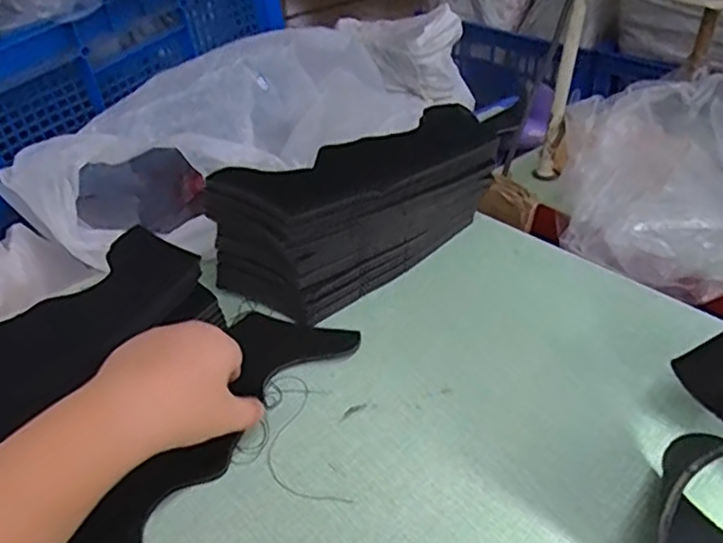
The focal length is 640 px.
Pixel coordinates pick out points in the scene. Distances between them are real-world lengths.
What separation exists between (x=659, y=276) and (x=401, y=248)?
265 mm

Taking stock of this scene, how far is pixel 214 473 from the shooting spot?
41.8 cm

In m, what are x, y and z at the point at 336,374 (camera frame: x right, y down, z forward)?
(-0.019, 0.078, 0.489)

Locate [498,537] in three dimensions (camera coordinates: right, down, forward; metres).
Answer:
(0.081, 0.157, 0.379)

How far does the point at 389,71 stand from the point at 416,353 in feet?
3.18

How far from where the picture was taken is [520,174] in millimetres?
835

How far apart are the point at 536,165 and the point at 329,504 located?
0.57 metres

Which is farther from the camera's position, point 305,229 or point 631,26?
point 631,26

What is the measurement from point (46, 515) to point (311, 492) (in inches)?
6.09

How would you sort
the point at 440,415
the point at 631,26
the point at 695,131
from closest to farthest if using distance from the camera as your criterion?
the point at 440,415 → the point at 695,131 → the point at 631,26

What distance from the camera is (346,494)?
40.7 centimetres

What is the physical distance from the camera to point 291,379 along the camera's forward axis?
1.588 ft

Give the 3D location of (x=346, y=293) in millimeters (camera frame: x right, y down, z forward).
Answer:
(-13, 19, 550)

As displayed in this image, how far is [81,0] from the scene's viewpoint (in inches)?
27.95

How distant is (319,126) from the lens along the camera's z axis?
734 mm

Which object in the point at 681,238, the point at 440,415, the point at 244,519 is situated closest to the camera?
the point at 244,519

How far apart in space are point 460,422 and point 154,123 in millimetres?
424

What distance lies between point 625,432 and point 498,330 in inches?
4.98

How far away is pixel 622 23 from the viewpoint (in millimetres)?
1862

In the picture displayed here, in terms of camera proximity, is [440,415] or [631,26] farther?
[631,26]

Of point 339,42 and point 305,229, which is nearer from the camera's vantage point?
point 305,229

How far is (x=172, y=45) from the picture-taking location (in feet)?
2.82

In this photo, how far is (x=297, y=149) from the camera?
71.4 cm
